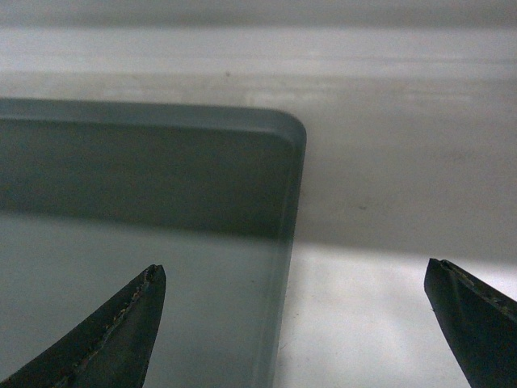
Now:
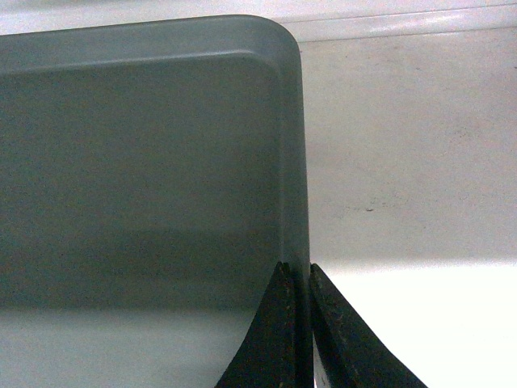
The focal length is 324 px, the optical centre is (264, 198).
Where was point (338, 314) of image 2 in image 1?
on the gripper
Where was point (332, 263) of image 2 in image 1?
[324, 248]
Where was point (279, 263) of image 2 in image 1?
on the gripper
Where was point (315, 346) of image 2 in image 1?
on the gripper
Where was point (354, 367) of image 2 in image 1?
on the gripper
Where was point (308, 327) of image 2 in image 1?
on the gripper
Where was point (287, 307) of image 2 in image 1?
on the gripper
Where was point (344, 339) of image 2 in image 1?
on the gripper
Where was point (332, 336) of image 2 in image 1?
on the gripper
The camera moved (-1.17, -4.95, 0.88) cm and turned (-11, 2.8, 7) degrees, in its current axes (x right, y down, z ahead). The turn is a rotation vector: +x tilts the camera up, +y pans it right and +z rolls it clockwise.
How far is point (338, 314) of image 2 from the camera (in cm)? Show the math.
Same point in image 1: it moves with the camera, so can't triangulate
Depth ≈ 7.5 cm
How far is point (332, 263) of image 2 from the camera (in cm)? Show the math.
Same point in image 1: (324, 248)
Lens distortion: small
Without the rotation = (324, 248) rotated by (11, -2.8, -7) degrees = (309, 179)
Shift in y = 179 − 263 = -84 px
Pixels from centre = 179 − 198 = -19 px
Depth = (focal length × move down − pixels from centre × move ahead) / shift = (324 × (-4.95) − (-19) × 0.88) / (-84) = (-1603.8 − (-16.72)) / (-84) = -1587.08 / (-84) = 18.9 cm
